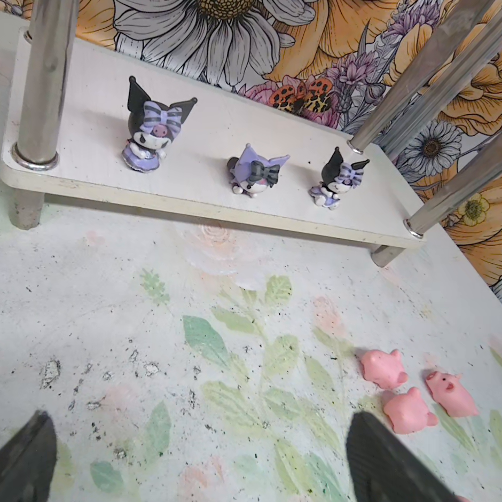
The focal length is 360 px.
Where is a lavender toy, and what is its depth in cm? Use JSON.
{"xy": [155, 119], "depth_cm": 25.5}
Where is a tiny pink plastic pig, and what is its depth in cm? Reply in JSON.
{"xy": [450, 395], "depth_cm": 37.9}
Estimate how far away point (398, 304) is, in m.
0.477
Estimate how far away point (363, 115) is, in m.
0.848
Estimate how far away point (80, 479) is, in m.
0.208
